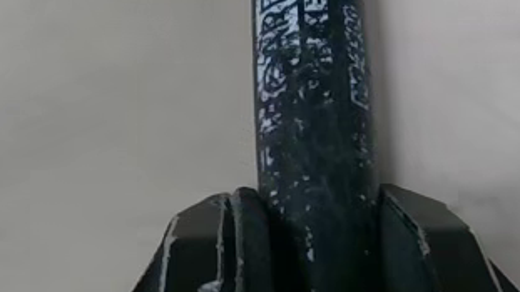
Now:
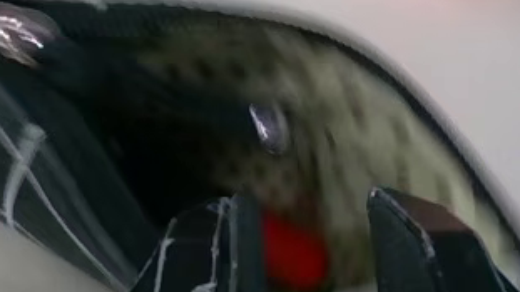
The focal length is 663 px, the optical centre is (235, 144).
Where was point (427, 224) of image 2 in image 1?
on the gripper
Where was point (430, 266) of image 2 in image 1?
on the gripper
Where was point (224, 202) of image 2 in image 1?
on the gripper
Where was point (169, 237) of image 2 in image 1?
on the gripper
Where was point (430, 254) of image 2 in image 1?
on the gripper
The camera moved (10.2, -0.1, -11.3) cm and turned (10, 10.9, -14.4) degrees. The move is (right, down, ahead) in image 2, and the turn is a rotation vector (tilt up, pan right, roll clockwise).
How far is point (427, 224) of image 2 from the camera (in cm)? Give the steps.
In image 1: it moves with the camera, so can't triangulate
Depth ≈ 7.9 cm
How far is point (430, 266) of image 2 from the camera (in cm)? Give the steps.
In image 1: it moves with the camera, so can't triangulate
Depth ≈ 7.2 cm
